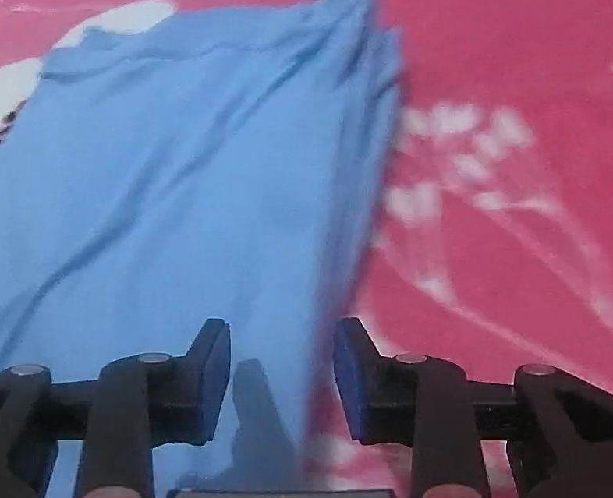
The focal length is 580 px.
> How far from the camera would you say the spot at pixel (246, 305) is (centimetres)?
Maybe 20.9 cm.
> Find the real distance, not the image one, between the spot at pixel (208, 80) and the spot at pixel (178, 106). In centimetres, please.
Looks like 2.0 cm.
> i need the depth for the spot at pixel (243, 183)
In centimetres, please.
23.8 cm.
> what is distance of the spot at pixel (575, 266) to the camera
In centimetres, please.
Around 19.5 cm.
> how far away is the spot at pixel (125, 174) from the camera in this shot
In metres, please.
About 0.264 m from the camera.
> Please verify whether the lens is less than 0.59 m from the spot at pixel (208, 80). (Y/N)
Y.
